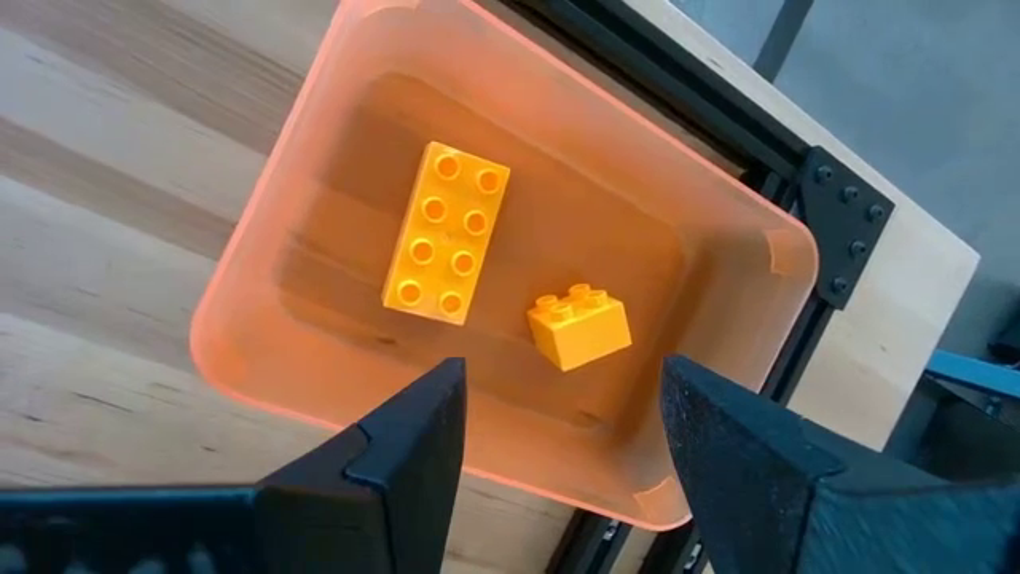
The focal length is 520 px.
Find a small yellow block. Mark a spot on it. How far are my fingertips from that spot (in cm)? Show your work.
Where the fingertips would meet: pixel (570, 375), depth ≈ 10.9 cm
Small yellow block: pixel (579, 321), depth ≈ 20.5 cm
Ahead = object depth - fingertip depth = 20.5 - 10.9 = 9.6 cm
Right of the fingertips ≈ 1.3 cm
Down from the fingertips ≈ -0.5 cm
Straight-line distance = √(ahead² + right² + down²) = √(9.6² + 1.3² + (-0.5)²) = 9.7 cm
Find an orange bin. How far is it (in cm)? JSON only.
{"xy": [628, 220], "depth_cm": 24.2}
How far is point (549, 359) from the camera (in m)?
0.243
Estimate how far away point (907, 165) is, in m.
1.444
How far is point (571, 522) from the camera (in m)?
0.259
